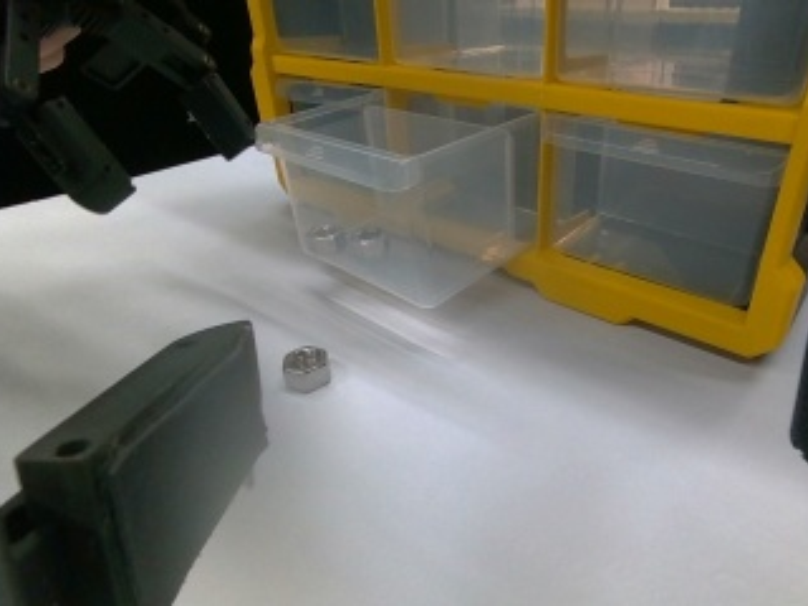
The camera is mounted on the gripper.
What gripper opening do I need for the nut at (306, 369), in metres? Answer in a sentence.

The width across the nut at (306, 369) works out to 0.021 metres.

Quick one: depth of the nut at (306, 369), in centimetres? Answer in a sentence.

The estimated depth of the nut at (306, 369) from the camera is 25.5 centimetres.

